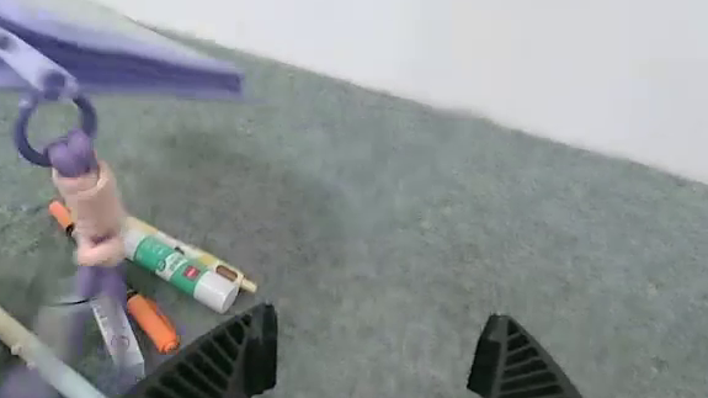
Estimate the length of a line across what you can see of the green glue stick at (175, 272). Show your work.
Real span: about 1.9 cm
Edge pixels: (170, 282), (185, 256)
Span in pixels = sqrt((185 - 170)^2 + (282 - 256)^2) = 30 px
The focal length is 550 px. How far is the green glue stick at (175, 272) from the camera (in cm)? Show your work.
Depth = focal length * real span / span in pixels = 550 * 1.9 / 30 = 34.8 cm
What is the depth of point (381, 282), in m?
0.390
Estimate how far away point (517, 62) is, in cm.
53.0
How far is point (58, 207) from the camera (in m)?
0.374
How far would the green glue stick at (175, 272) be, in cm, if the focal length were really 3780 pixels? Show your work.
Depth = focal length * real span / span in pixels = 3780 * 1.9 / 30 = 239.4 cm
